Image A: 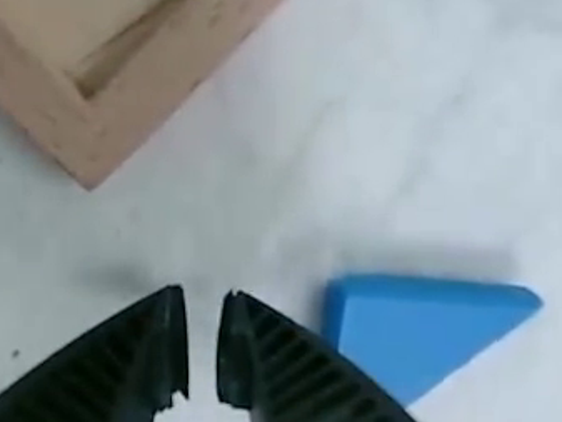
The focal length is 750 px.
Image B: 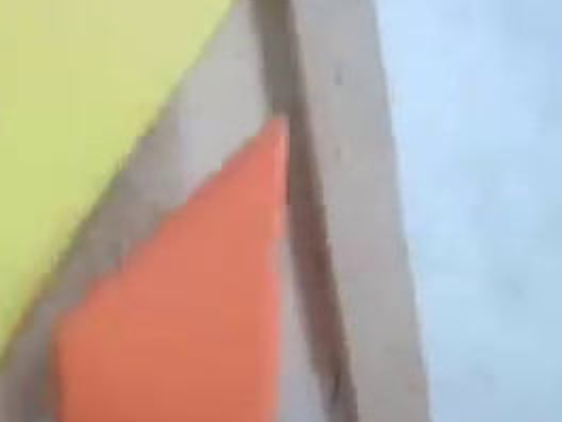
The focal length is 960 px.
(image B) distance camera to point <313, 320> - 13.0 centimetres.
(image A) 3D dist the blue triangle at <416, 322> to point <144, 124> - 5.3 centimetres.
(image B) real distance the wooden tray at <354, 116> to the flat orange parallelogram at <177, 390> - 4.2 centimetres.
